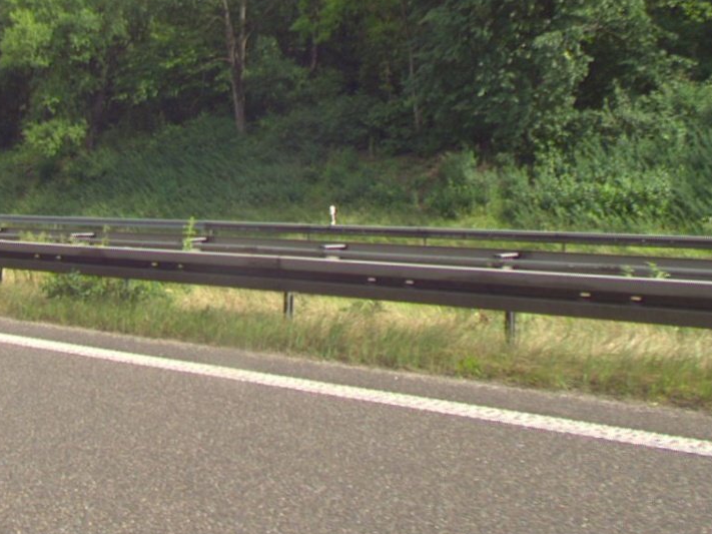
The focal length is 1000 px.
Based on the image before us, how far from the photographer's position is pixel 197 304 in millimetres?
9832

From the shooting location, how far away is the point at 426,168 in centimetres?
3785

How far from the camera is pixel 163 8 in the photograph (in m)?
43.2

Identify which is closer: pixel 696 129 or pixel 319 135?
pixel 696 129

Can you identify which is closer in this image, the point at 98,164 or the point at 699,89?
the point at 699,89

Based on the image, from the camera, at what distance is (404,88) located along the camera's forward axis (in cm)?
3589

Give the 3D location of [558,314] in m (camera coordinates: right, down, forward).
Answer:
(1.37, 0.31, 7.59)

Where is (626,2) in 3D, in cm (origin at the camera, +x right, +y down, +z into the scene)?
(852, -835, 3420)

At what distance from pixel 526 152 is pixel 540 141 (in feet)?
2.12

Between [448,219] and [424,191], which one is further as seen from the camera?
[424,191]

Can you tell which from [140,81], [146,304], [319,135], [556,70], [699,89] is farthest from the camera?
[140,81]

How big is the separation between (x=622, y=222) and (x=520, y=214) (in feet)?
9.59

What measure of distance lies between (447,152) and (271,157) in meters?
7.29

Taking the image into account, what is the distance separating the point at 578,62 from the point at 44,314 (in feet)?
86.9

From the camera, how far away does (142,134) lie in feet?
151

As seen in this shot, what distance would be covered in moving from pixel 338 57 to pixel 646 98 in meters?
16.1

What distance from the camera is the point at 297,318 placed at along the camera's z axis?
33.4ft

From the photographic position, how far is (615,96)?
36964 mm

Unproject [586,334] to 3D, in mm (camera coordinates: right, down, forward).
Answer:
(1908, 530, 9341)

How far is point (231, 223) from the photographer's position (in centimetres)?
3397

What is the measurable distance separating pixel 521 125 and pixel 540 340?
1030 inches

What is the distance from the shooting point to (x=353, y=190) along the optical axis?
122ft

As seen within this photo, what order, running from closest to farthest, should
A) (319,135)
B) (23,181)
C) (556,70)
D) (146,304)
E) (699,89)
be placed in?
(146,304), (556,70), (699,89), (319,135), (23,181)
